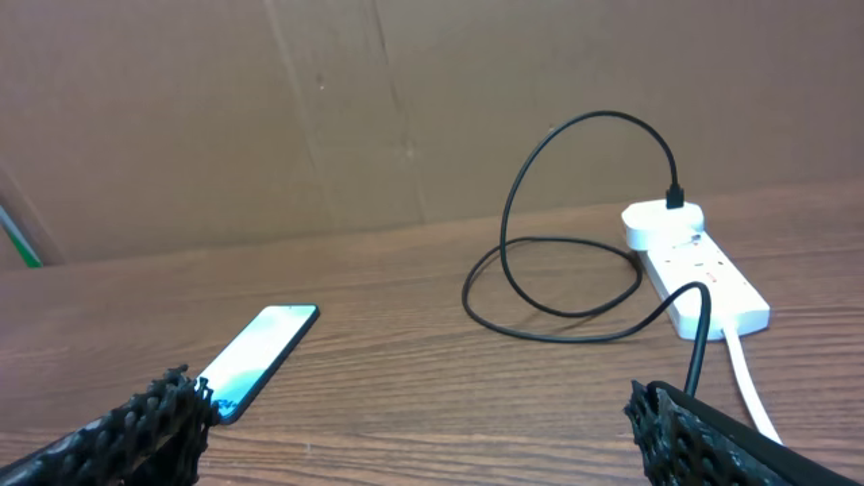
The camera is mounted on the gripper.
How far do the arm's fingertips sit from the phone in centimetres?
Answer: 37.0 cm
